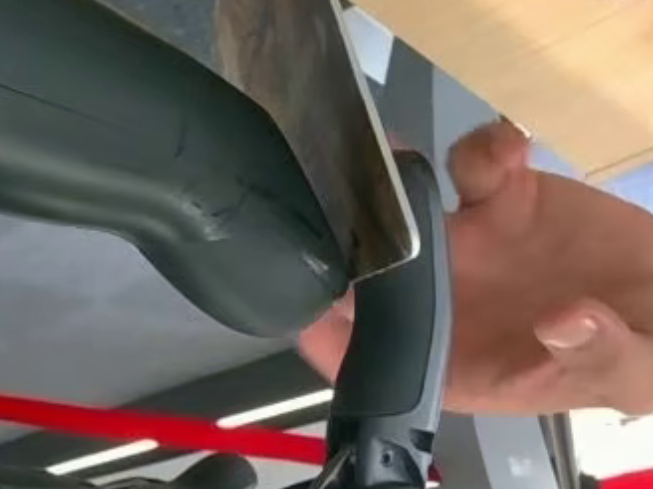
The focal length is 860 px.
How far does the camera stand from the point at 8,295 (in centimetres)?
282.3

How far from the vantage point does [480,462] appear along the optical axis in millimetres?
1199

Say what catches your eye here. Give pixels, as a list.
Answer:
- dark card (299, 66)

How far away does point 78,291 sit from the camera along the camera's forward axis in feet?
9.294

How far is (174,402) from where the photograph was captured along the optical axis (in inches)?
158.00

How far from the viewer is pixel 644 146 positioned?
1.892ft

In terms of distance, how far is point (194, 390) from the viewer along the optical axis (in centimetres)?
396.3

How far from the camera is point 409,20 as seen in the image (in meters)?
0.429

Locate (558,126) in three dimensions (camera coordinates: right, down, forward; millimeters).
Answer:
(144, -73, 539)

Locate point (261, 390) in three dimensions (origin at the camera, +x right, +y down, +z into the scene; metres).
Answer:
(-0.281, 0.644, 3.714)

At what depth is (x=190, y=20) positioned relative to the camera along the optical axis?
1.614 meters
